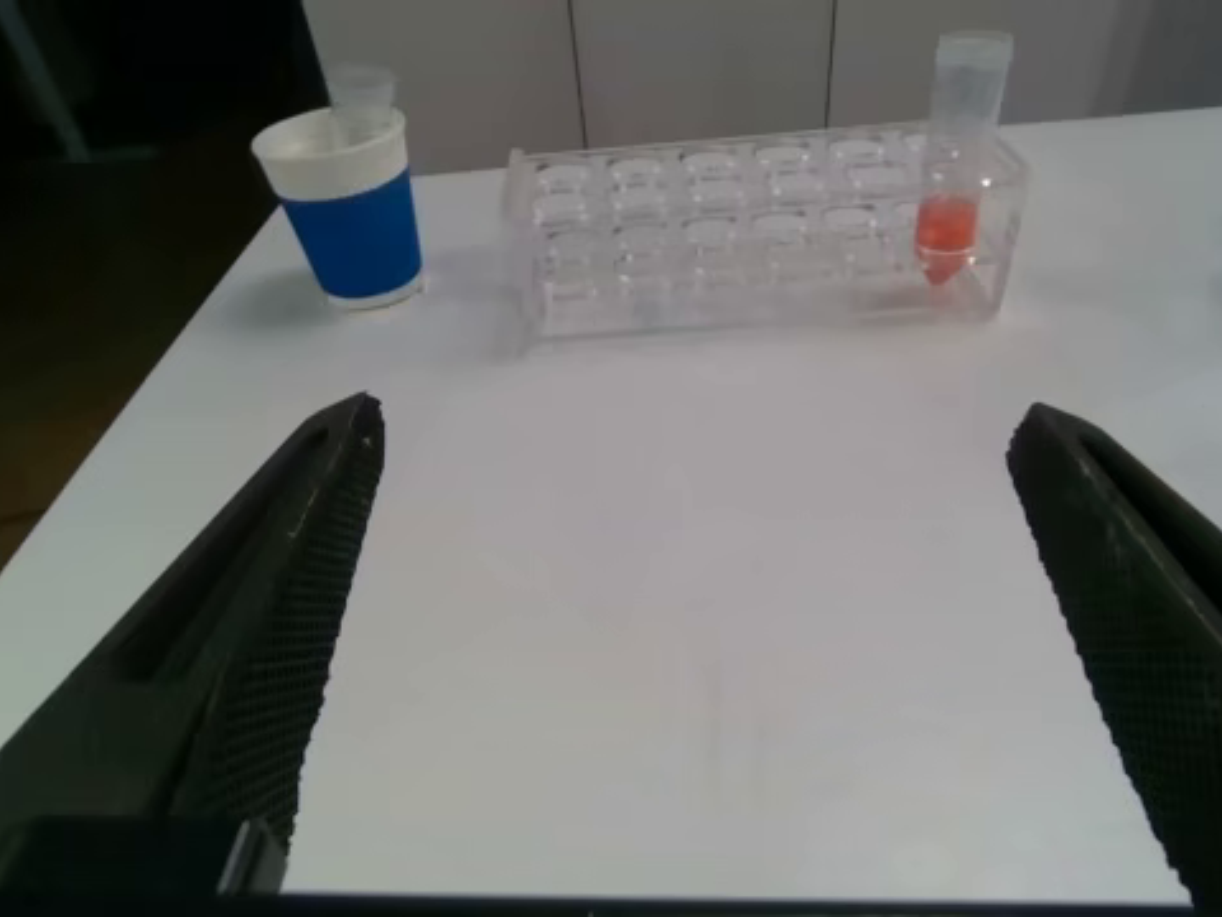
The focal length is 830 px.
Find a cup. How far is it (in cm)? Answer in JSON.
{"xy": [342, 189], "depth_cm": 41.1}
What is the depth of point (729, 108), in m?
1.336
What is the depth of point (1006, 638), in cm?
26.6
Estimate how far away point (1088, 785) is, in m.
0.229
